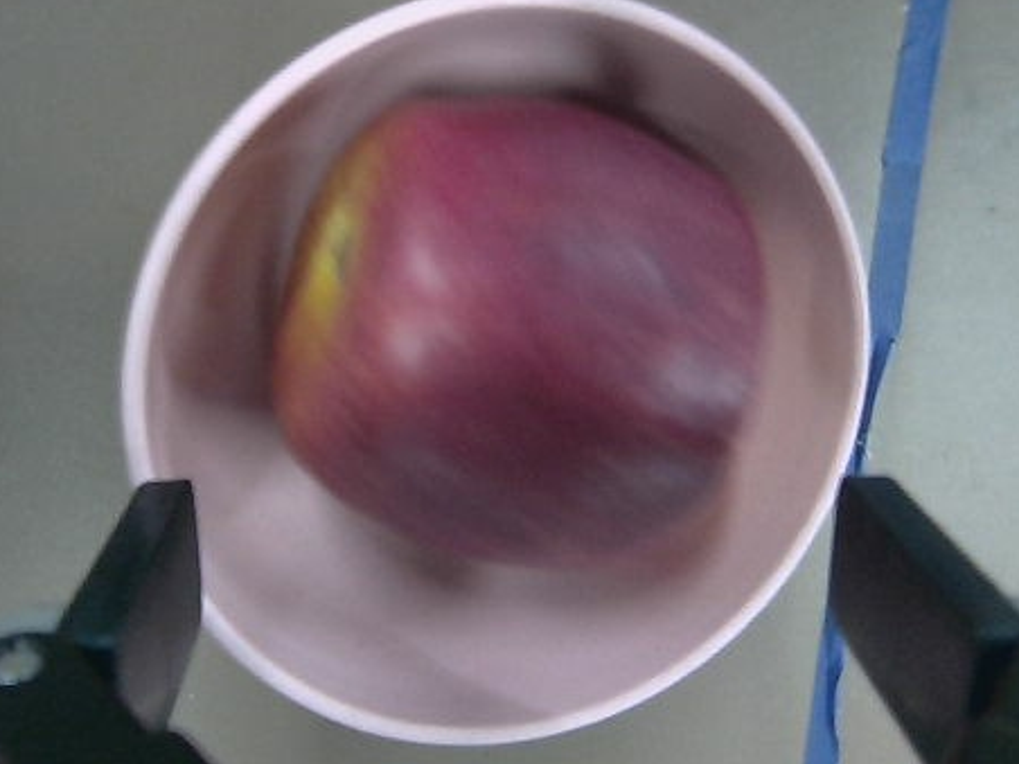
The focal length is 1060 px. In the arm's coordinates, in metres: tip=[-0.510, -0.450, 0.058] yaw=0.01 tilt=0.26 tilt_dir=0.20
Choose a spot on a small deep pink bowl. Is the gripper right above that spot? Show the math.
Small deep pink bowl: at (395, 643)
Spot straight below the gripper: (511, 513)
Gap right in the image ≈ -0.015 m
Gap up in the image ≈ -0.030 m
Image right, in the arm's axes = (cos(yaw), sin(yaw)) = (cos(0.01), sin(0.01)) = (1.000, 0.010)
Image up, in the arm's axes = (-sin(yaw), cos(yaw)) = (-0.010, 1.000)
Move = gap right × image right + gap up × image up = -0.015 × (1.000, 0.010) + (-0.030) × (-0.010, 1.000) = (-0.015, -0.030) m
Goal = tip + move = (-0.510, -0.450) + (-0.015, -0.030) = (-0.525, -0.480) m
Length of the move = √((-0.015)² + (-0.030)²) = 0.034 m
Lined up (within 0.02 m)? 0.034 ≥ 0.02, so no
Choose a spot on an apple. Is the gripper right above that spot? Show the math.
Apple: at (515, 357)
Spot straight below the gripper: (511, 513)
Gap right in the image ≈ -0.002 m
Gap up in the image ≈ 0.026 m
Image right, in the arm's axes = (cos(yaw), sin(yaw)) = (cos(0.01), sin(0.01)) = (1.000, 0.010)
Image up, in the arm's axes = (-sin(yaw), cos(yaw)) = (-0.010, 1.000)
Move = gap right × image right + gap up × image up = -0.002 × (1.000, 0.010) + 0.026 × (-0.010, 1.000) = (-0.002, 0.026) m
Goal = tip + move = (-0.510, -0.450) + (-0.002, 0.026) = (-0.512, -0.424) m
Length of the move = √((-0.002)² + 0.026²) = 0.026 m
Lined up (within 0.02 m)? 0.026 ≥ 0.02, so no
